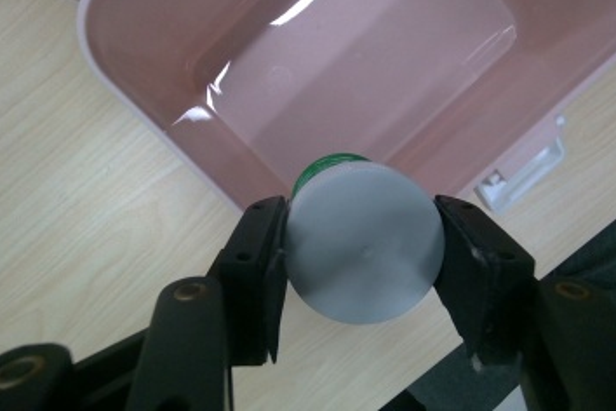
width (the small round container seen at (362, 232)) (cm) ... 3.9
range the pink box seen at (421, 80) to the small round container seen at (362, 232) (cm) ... 21.6
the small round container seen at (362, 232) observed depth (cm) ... 9.0
